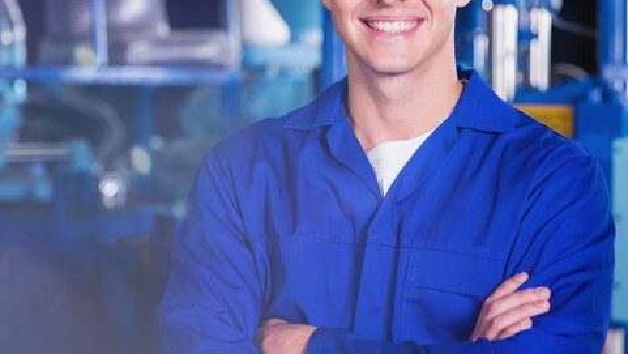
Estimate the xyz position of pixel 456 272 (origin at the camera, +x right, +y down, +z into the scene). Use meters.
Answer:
(0.17, 0.11, 1.30)

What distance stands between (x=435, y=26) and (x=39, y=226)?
2.56 metres

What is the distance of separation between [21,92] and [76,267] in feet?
4.12

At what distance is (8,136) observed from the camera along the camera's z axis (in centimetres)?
424

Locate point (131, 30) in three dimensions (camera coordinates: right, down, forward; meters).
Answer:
(-0.66, -0.52, 3.97)

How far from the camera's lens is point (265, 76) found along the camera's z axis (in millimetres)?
4320

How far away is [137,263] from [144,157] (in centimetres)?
71

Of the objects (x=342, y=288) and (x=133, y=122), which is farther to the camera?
(x=133, y=122)

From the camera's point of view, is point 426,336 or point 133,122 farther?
point 133,122

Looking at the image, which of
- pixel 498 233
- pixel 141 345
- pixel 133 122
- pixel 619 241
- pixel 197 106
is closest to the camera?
pixel 498 233

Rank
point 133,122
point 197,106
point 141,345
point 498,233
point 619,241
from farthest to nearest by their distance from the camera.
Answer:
point 133,122 > point 197,106 > point 141,345 > point 619,241 > point 498,233

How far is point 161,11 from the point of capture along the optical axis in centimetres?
412

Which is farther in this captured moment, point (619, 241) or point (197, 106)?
point (197, 106)

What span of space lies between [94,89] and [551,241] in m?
4.43

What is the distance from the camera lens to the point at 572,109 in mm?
2605

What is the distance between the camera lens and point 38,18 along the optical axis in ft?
35.1

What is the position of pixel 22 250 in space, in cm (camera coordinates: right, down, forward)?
(-84, 21, 320)

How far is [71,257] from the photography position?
3.47m

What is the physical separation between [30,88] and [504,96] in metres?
2.18

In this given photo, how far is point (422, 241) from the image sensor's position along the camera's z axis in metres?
1.30

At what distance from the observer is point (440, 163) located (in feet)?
4.39

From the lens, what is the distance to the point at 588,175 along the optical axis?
1338mm

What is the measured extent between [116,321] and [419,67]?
259 cm
